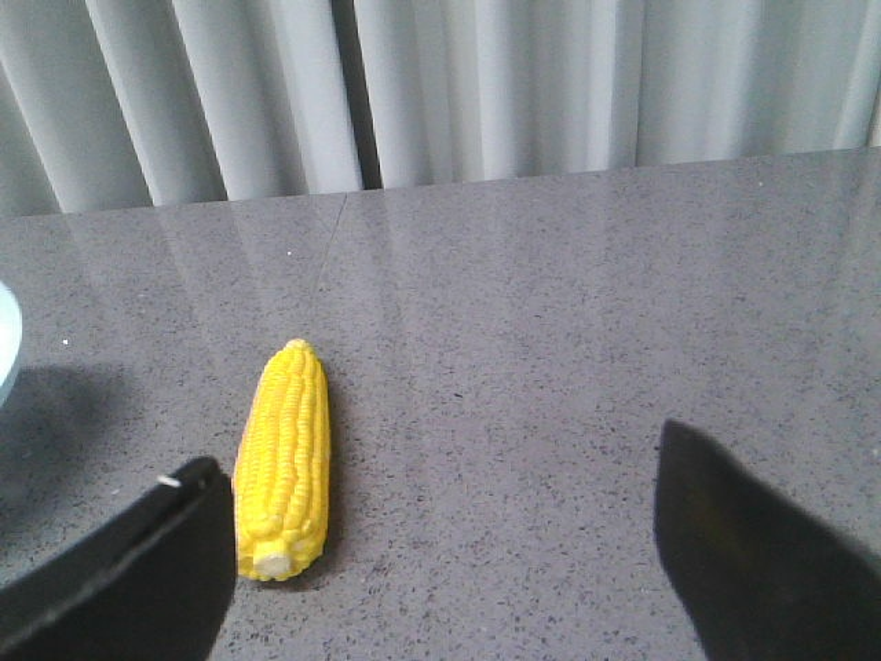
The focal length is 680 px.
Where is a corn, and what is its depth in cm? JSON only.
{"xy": [285, 462], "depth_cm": 34.3}
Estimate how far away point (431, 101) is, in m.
0.724
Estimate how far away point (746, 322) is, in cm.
47.8
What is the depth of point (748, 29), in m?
0.657
